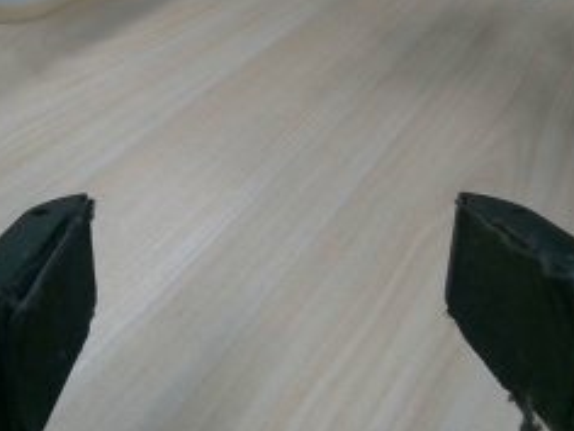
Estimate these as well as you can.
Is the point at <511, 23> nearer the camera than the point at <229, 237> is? nope
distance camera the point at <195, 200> 20.1 centimetres
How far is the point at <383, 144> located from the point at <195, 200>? 9.8 centimetres
